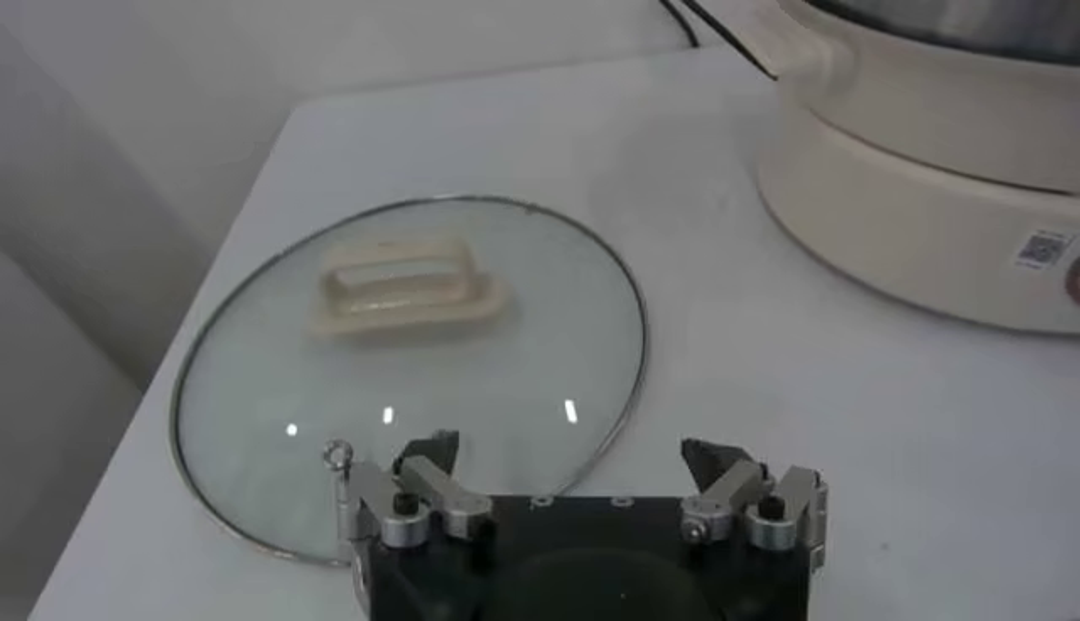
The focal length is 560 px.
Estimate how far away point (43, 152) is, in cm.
62.1
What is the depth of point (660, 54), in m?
0.606
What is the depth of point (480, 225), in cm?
41.2
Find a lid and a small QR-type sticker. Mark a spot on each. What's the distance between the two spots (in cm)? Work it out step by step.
Lid: at (448, 316), depth ≈ 31.4 cm
Small QR-type sticker: at (1043, 247), depth ≈ 26.6 cm
Offset in the image plane ≈ 29.8 cm
Depth offset = 31.4 - 26.6 = 4.8 cm
Straight-line distance = √(offset in the image plane² + depth offset²) = √(29.8² + 4.8²) = 30.2 cm
